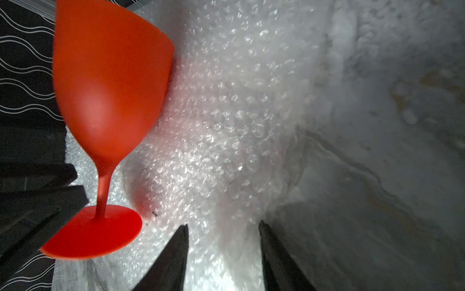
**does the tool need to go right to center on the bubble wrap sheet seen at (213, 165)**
no

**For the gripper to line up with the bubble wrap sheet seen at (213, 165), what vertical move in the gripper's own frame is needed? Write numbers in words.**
two centimetres up

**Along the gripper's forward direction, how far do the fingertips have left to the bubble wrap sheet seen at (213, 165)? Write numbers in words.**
four centimetres

